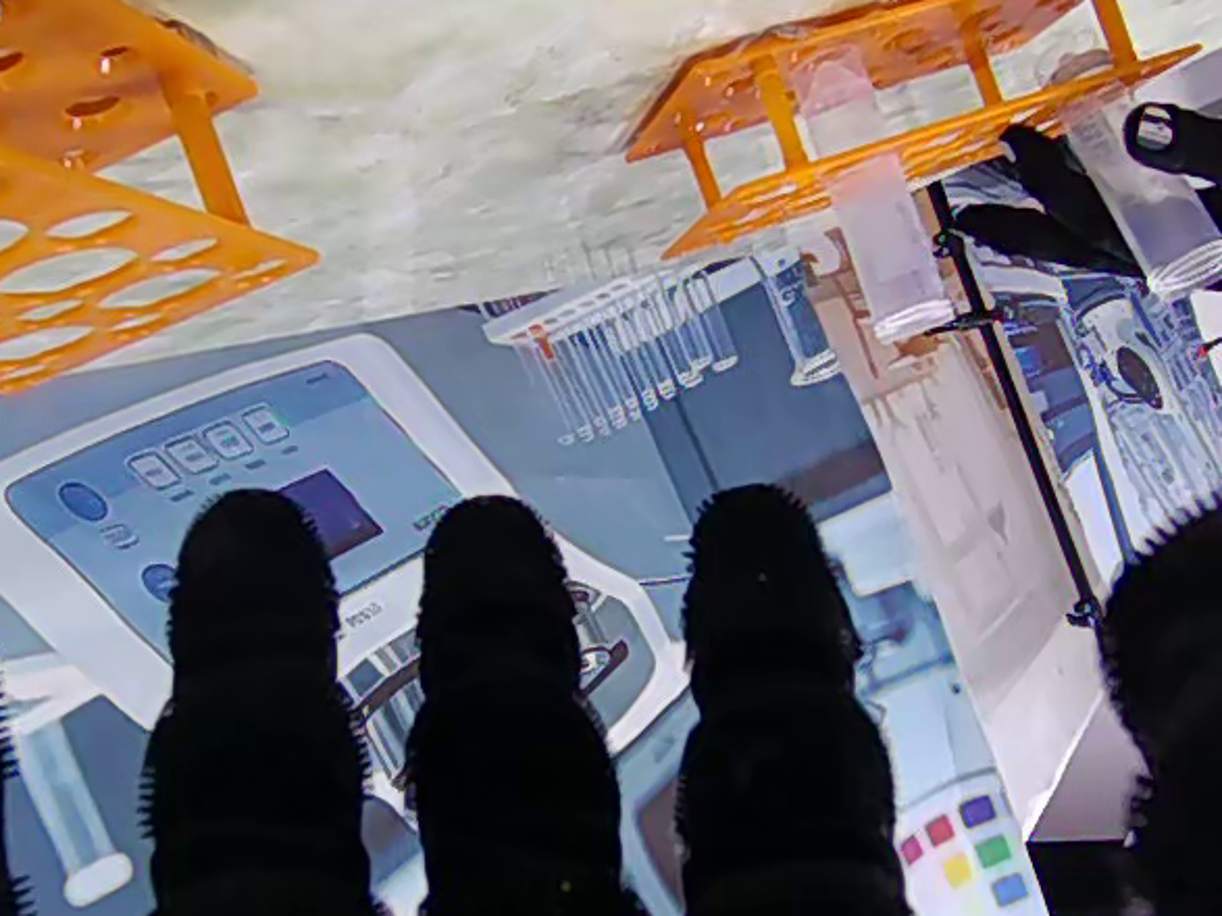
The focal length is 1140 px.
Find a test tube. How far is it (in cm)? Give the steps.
Position in the image: (785, 277)
Opposite edges: (779, 250), (817, 382)
Size in the image = √((817 − 779)² + (382 − 250)²) = 137 px
Physical size ≈ 16.4 cm
Distance = focal length × physical size / size in the image = 1140 × 16.4 / 137 = 136.5 cm
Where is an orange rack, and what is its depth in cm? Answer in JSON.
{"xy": [944, 28], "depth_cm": 45.7}
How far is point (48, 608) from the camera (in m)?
0.66
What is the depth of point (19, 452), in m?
0.68
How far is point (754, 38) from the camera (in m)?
0.42
